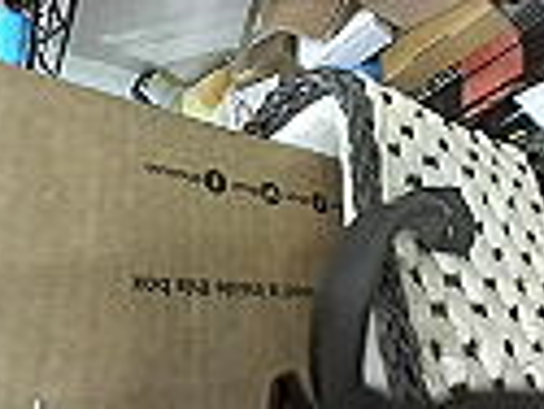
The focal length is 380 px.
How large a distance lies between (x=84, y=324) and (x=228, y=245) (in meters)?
0.081

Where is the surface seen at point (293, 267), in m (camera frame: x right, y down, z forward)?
(0.013, 0.038, 0.227)

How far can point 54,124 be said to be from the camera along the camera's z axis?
0.585 feet

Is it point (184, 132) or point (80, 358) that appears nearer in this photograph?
point (80, 358)

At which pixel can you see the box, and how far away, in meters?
(84,219), 0.175 meters

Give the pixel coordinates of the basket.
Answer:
(480, 271)

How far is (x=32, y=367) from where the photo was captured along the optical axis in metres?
0.146

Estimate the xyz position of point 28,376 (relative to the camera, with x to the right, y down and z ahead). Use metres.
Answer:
(-0.097, 0.068, 0.144)

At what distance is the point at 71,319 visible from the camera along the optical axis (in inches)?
6.26

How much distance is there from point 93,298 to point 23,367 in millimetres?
37

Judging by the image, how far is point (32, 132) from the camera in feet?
0.564

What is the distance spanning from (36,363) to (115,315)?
1.37 inches

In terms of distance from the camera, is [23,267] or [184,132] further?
[184,132]

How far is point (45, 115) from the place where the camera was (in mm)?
177

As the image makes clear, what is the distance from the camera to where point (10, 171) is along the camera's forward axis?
0.162 m

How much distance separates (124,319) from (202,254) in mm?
50

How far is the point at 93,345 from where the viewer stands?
16.1 centimetres

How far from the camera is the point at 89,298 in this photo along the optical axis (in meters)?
0.165
